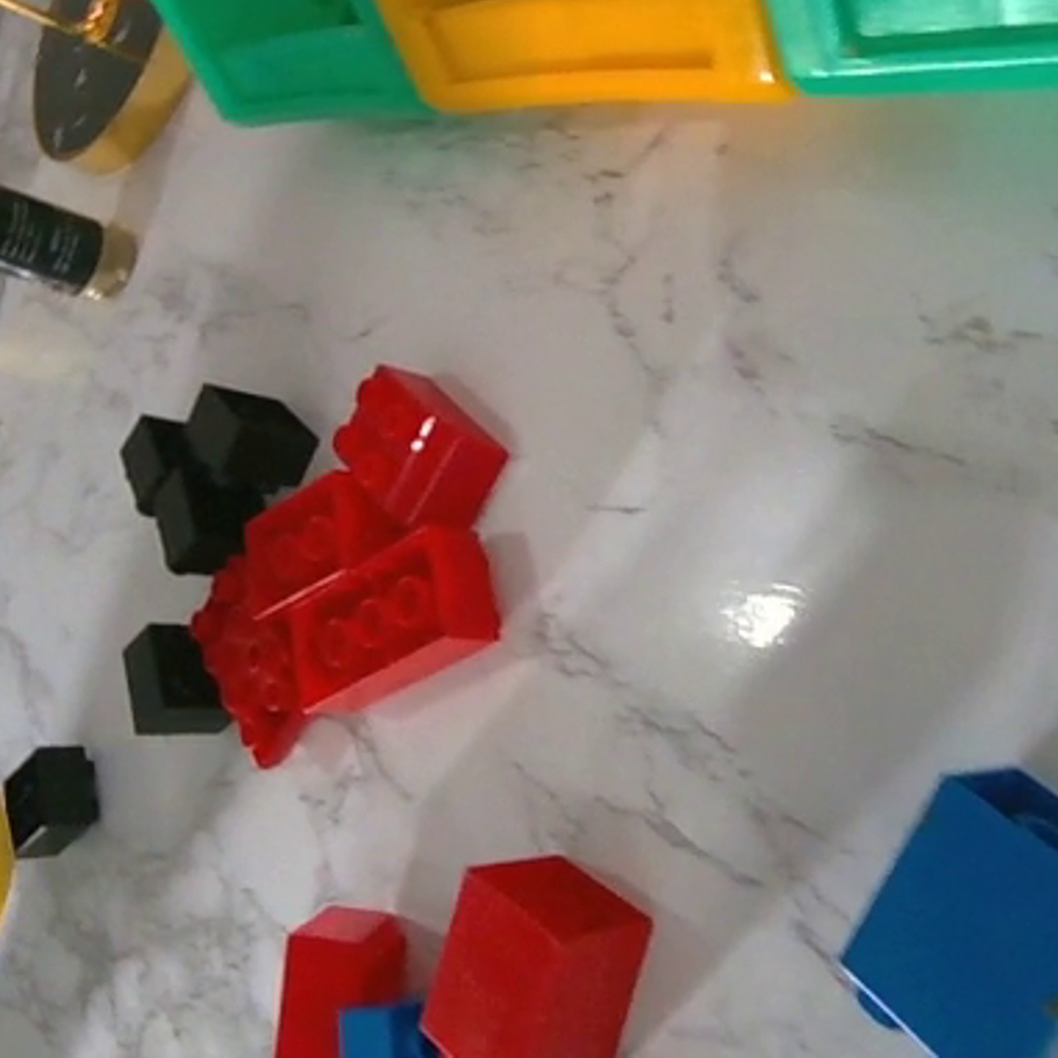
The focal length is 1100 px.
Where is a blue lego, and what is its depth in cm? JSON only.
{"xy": [967, 953], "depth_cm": 16.9}
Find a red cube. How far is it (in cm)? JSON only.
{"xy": [542, 959], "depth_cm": 22.4}
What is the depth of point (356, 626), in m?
0.30
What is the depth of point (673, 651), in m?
0.26
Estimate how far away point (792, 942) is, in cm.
22.1
